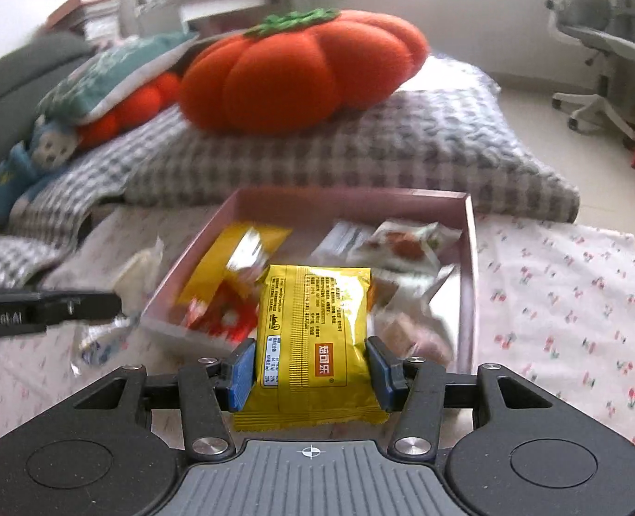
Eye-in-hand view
At which pixel can you see the pink box, and how far away, in cm? (Use 'NOT_FOUND' if it's out of view.)
(471, 238), 25.9 cm

Locate a yellow snack pack and estimate the distance from the camera (cm). (Use 'NOT_FOUND' if it's out of view.)
(314, 336), 12.8 cm

am i right that point (548, 217) is further from camera than point (335, 297)
Yep

Point to a blue plush toy. (Use 'NOT_FOUND' if it's out of view.)
(29, 169)

